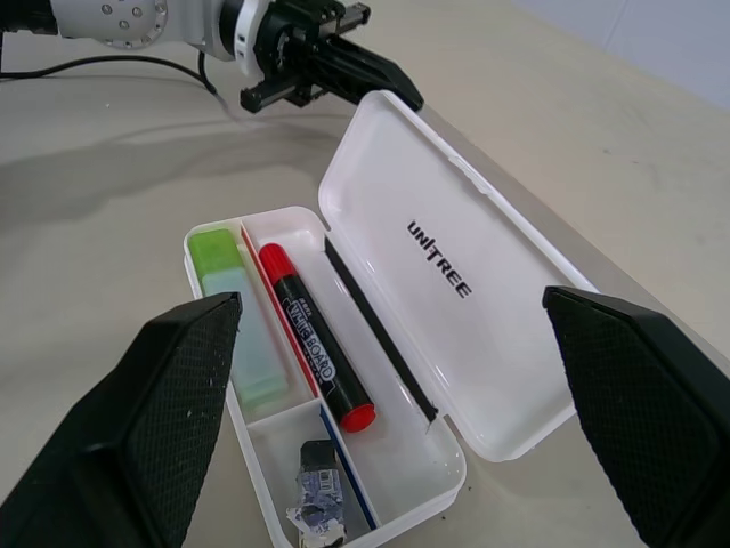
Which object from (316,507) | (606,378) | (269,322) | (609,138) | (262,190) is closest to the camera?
(606,378)

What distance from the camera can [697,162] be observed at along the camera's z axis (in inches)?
18.95

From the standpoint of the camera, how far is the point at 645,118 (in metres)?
0.55

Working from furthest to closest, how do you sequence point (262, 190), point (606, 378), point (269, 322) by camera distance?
point (262, 190) → point (269, 322) → point (606, 378)

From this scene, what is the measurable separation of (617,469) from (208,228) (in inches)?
9.90

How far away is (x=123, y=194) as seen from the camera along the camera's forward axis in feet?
1.05

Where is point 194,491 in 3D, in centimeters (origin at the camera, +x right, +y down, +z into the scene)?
(-2.7, 3.6, 7.4)

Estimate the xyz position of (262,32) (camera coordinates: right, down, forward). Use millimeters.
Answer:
(-63, -157, 292)

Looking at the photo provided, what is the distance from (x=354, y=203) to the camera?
0.30 metres

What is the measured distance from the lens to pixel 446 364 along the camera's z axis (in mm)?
232

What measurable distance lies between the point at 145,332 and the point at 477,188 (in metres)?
0.18

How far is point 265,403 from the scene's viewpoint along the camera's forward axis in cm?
22.4

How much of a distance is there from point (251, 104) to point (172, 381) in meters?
0.26

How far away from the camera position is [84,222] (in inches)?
11.70

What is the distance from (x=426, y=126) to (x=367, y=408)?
0.492 ft

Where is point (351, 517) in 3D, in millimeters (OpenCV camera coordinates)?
(-3, 104, 190)

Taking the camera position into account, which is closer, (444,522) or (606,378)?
(606,378)

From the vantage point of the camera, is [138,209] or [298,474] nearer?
[298,474]

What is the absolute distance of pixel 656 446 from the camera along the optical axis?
6.5cm

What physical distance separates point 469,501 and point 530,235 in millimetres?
123

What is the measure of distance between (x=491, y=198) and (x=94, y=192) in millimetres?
273

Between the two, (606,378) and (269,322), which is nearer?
(606,378)

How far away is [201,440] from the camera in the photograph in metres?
0.08
